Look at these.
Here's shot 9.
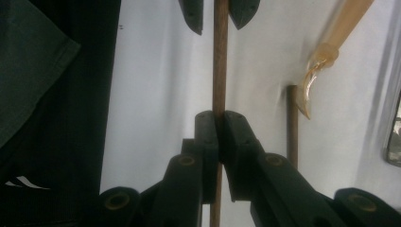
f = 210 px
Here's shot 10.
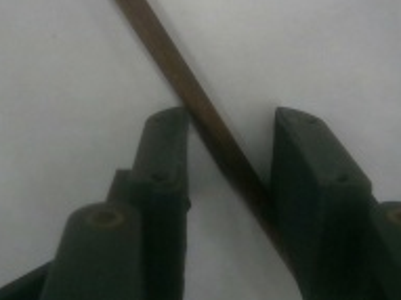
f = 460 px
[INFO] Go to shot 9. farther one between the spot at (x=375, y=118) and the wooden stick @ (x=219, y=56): the spot at (x=375, y=118)
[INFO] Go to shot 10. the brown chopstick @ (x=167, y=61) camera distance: 0.11 meters
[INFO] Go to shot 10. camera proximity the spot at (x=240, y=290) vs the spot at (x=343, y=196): the spot at (x=343, y=196)
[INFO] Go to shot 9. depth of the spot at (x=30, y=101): 0.18 meters
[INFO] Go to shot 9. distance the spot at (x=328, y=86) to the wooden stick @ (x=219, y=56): 0.14 meters
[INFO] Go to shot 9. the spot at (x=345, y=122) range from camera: 0.18 meters
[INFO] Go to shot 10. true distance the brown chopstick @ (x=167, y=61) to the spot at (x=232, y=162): 0.03 meters
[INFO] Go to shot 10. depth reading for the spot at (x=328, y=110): 0.11 meters
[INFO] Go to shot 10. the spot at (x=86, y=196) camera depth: 0.11 meters
